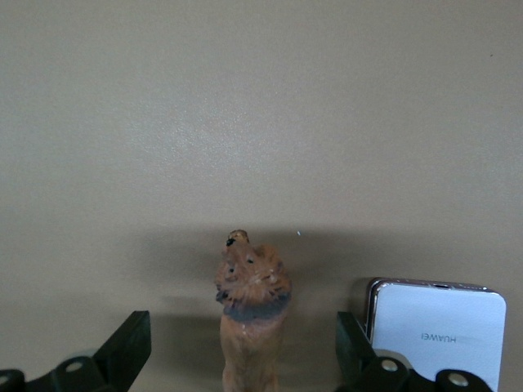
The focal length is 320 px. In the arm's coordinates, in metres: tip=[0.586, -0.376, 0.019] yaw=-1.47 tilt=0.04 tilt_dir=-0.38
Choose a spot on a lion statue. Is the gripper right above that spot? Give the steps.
Lion statue: pixel (251, 314)
Where the gripper would land: (244, 319)
Offset right in the image ≈ 0.006 m
Offset up in the image ≈ 0.017 m
Image right, in the arm's axes = (cos(yaw), sin(yaw)) = (cos(-1.47), sin(-1.47)) = (0.101, -0.995)
Image up, in the arm's axes = (-sin(yaw), cos(yaw)) = (0.995, 0.101)
Move = offset right × image right + offset up × image up = 0.006 × (0.101, -0.995) + 0.017 × (0.995, 0.101) = (0.018, -0.004) m
New position = tip + move = (0.586, -0.376) + (0.018, -0.004) = (0.604, -0.380) m
Distance to move = √(0.018² + (-0.004)²) = 0.018 m
Lined up (within 0.02 m)? 0.018 < 0.02, so yes
